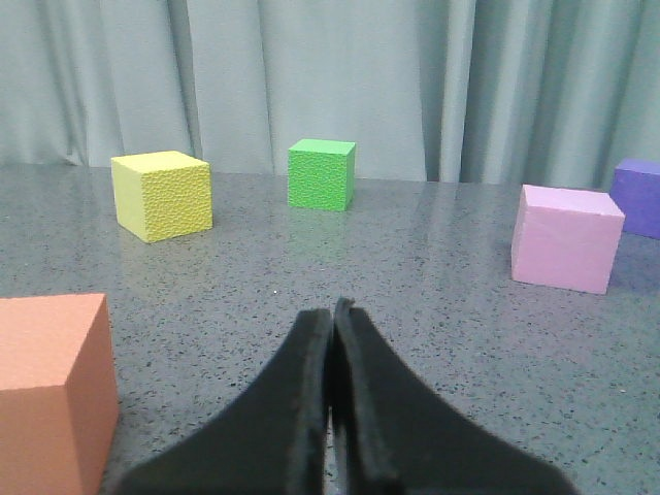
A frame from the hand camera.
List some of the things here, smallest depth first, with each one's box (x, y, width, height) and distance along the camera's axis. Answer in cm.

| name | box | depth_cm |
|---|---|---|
| orange block | [0, 294, 119, 201] | 15.8 |
| pink block | [512, 185, 113, 109] | 35.7 |
| yellow block | [111, 151, 101, 91] | 41.0 |
| purple block | [609, 159, 51, 80] | 47.6 |
| green block | [289, 139, 67, 71] | 50.4 |

